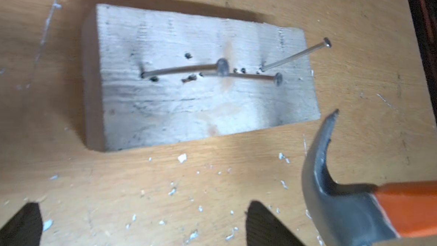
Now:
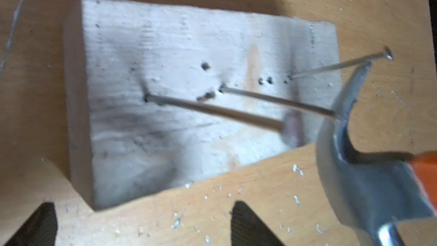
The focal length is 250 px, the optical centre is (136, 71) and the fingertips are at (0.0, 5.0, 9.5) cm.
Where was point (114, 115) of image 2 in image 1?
[119, 85]
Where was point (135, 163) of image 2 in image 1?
[134, 120]
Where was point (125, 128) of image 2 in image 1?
[127, 95]
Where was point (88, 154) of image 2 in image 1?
[100, 112]
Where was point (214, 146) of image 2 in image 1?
[197, 116]
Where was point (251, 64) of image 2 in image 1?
[226, 57]
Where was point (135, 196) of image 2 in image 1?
[135, 145]
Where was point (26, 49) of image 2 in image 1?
[55, 46]
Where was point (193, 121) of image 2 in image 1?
[179, 95]
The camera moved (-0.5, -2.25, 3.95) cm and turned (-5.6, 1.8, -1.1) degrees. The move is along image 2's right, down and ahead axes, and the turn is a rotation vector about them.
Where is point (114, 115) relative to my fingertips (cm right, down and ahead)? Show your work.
In image 1: (119, 85)
Lens distortion: small
Corrected for the turn = (119, 85) rotated by (5.6, -1.8, 1.1) degrees = (111, 60)
Disparity in y = 60 − 115 = -55 px
Pixels from centre = 60 − 71 = -11 px
Depth = (focal length × move down − pixels from centre × move ahead) / disparity = (250 × (-2.25) − (-11) × 3.95) / (-55) = (-562.5 − (-43.45)) / (-55) = -519.05 / (-55) = 9.4 cm
Right of the camera = (x − centre x) × depth / focal length = (114 − 136) × 9.4 / 250 = -0.8 cm
Down from the camera = (y − centre y) × depth / focal length = (115 − 71) × 9.4 / 250 = 1.7 cm
Offset = (right, down, depth) − fingertips = (-0.8, 1.7, 9.4) − (0.0, 5.0, 9.5) = (-0.8, -3.3, -0.1) cm
Would closing now pinch that exact spot? no
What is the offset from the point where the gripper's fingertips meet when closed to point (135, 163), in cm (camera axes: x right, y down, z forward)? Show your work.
In image 1: (134, 120)
Lens distortion: small
Corrected for the turn = (134, 120) rotated by (5.6, -1.8, 1.1) degrees = (126, 95)
Disparity in y = 95 − 163 = -68 px
Pixels from centre = 95 − 71 = 24 px
Depth = (focal length × move down − pixels from centre × move ahead) / disparity = (250 × (-2.25) − 24 × 3.95) / (-68) = (-562.5 − 94.8) / (-68) = -657.3 / (-68) = 9.7 cm
Right of the camera ≈ 0.0 cm
Down from the camera ≈ 3.3 cm
Offset = (right, down, depth) − fingertips = (0.0, 3.3, 9.7) − (0.0, 5.0, 9.5) = (0.0, -1.7, 0.2) cm
Would closing now pinch that exact spot? maybe
